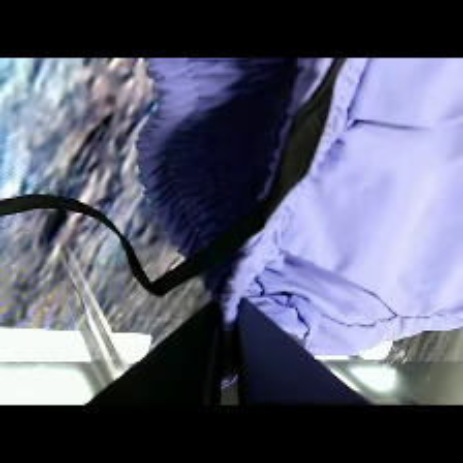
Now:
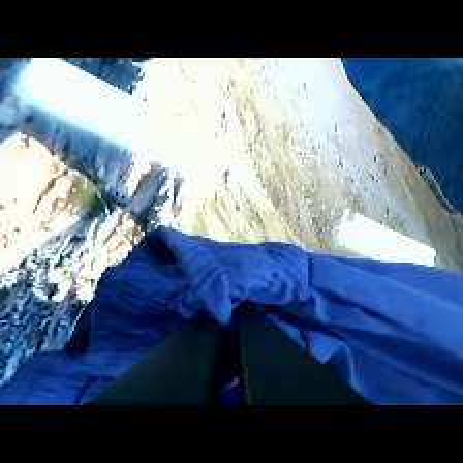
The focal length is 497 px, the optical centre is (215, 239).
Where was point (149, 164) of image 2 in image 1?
out of view
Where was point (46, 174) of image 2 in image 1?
out of view
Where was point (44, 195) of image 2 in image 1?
out of view
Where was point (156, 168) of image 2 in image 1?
out of view
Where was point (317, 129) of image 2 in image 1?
out of view
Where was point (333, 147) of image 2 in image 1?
out of view
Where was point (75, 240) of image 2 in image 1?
out of view
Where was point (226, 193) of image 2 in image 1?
out of view
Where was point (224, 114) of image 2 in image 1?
out of view
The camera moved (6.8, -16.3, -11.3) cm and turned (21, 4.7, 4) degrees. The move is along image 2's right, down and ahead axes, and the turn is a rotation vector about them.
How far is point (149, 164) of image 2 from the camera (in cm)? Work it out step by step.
Match in image 1: out of view, so can't triangulate
Estimated depth ≈ 32.1 cm
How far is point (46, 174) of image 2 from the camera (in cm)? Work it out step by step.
Match in image 1: out of view, so can't triangulate
Estimated depth ≈ 28.6 cm
